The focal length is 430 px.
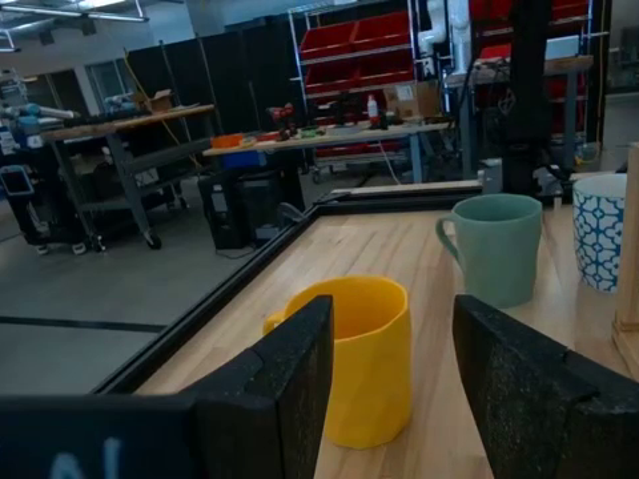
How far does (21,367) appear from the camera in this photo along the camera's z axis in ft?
8.594

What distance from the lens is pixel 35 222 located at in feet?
15.339

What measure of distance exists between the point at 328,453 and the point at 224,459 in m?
0.290

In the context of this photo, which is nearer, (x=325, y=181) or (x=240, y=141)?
(x=240, y=141)

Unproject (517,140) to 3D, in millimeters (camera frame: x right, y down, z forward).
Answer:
(308, -155, 645)

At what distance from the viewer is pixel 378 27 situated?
3.850m

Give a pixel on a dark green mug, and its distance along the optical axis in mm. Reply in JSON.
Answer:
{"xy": [497, 249], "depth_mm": 399}

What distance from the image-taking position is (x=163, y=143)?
14.887 ft

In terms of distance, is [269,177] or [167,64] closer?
[269,177]

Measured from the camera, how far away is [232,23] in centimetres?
516.5

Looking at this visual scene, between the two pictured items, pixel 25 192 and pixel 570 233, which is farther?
pixel 25 192

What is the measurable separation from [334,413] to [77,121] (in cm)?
465.6

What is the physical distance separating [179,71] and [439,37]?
3.423 meters

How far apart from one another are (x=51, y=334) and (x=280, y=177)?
6.239 ft

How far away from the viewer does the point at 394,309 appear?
0.315 metres

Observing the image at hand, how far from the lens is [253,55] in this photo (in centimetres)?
477.9

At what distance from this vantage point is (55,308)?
3.338 m

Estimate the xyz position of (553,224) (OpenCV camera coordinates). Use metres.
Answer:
(0.333, -0.022, 0.582)
